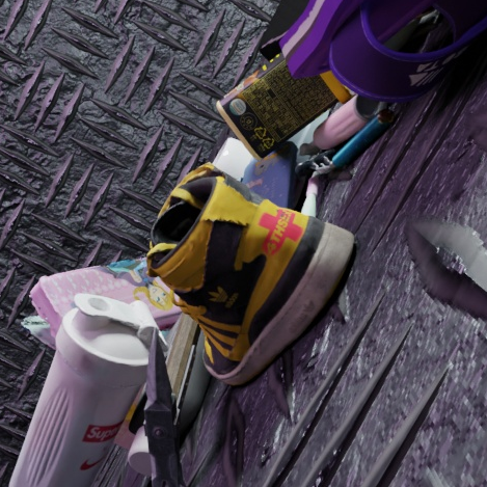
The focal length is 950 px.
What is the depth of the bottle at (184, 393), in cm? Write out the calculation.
Opposite edges: (196, 326), (146, 477)
Real span across the line of sight ≈ 15.1 cm
Apparent span = √((196 - 146)² + (477 - 326)²) = 159 px
Distance = focal length · real span / apparent span = 950 · 15.1 / 159 = 90.2 cm
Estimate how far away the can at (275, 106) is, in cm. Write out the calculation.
Opposite edges: (233, 135), (328, 71)
Real span across the line of sight ≈ 10.6 cm
Apparent span = √((328 - 233)² + (135 - 71)²) = 115 px
Distance = focal length · real span / apparent span = 950 · 10.6 / 115 = 87.6 cm
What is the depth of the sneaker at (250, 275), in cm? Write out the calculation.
Opposite edges: (160, 209), (337, 293)
Real span across the line of sight ≈ 14.4 cm
Apparent span = √((337 - 160)² + (293 - 209)²) = 196 px
Distance = focal length · real span / apparent span = 950 · 14.4 / 196 = 69.8 cm
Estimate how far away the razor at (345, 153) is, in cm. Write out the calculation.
Opposite edges: (300, 176), (395, 117)
Real span across the line of sight ≈ 9.0 cm
Apparent span = √((395 - 300)² + (176 - 117)²) = 112 px
Distance = focal length · real span / apparent span = 950 · 9.0 / 112 = 76.3 cm
